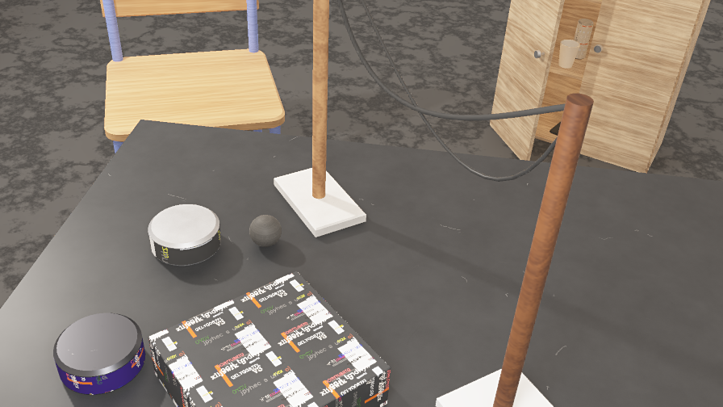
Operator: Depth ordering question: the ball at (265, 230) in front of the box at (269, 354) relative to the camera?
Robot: No.
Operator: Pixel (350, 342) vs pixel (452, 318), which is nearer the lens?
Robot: Pixel (350, 342).
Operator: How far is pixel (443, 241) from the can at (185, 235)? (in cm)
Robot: 32.2 cm.
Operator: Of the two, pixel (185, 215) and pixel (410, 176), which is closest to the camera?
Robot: Pixel (185, 215).
